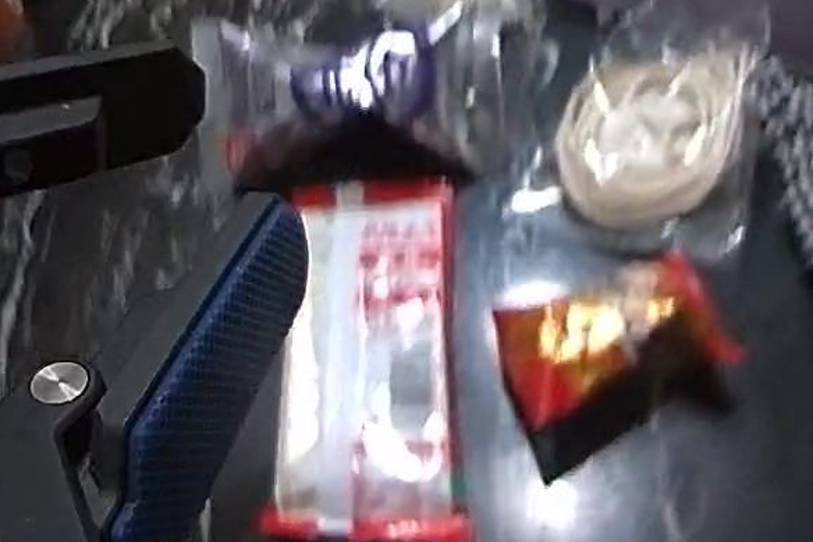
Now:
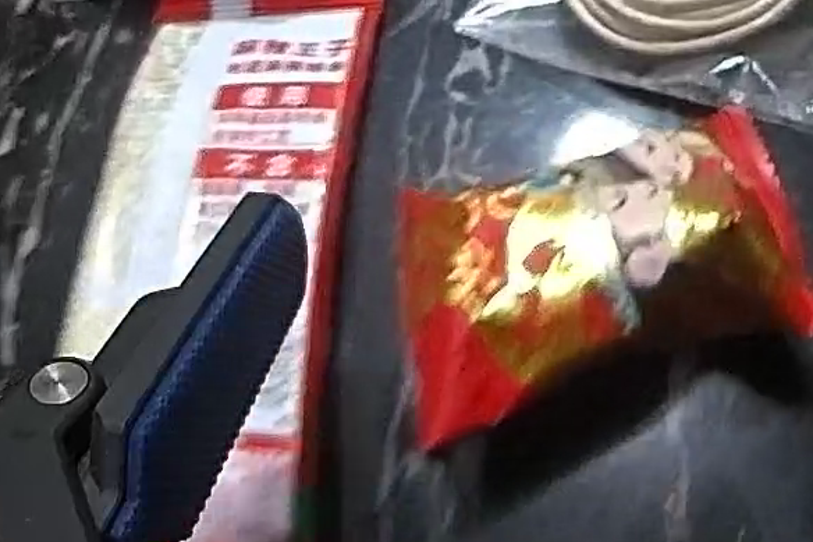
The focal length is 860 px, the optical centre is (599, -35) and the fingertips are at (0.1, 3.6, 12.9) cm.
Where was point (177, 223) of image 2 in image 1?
[351, 333]
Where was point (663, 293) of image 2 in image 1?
[648, 346]
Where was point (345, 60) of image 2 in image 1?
[437, 235]
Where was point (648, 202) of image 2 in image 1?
[637, 299]
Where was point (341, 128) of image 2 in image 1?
[442, 275]
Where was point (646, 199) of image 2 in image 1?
[635, 298]
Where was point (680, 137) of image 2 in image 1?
[644, 270]
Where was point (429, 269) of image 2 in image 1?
[524, 340]
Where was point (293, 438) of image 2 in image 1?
[442, 442]
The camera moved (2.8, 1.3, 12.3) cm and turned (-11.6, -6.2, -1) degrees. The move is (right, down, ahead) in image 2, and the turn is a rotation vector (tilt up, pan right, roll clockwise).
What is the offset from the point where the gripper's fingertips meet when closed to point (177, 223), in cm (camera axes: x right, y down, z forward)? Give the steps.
In image 1: (351, 333)
Lens distortion: large, but it has little effect on this depth
With the camera's turn undone = (351, 333) rotated by (11.6, 6.2, 1) degrees = (457, 132)
Shift in x = 457 - 177 = 280 px
Pixels from centre = 457 - 599 = -142 px
Depth = (focal length * move right - pixels from centre * move ahead) / shift = (860 * 2.8 - (-142) * 12.3) / 280 = (2408 - (-1746.6)) / 280 = 4154.6 / 280 = 14.8 cm
Right of the camera: about -8.2 cm
Down from the camera: about 5.1 cm
From the fingertips = (right, down, depth) - fingertips = (-8.2, 5.1, 14.8) - (0.1, 3.6, 12.9) = (-8.3, 1.5, 1.9) cm
Between the fingers? no
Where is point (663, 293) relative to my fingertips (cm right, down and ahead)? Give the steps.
In image 1: (648, 346)
Lens distortion: too large to triangulate
Estimated depth: about 11.5 cm
Right of the camera: about 0.9 cm
Down from the camera: about 4.6 cm
From the fingertips = (right, down, depth) - fingertips = (0.9, 4.6, 11.5) - (0.1, 3.6, 12.9) = (0.8, 1.0, -1.4) cm
Between the fingers? yes
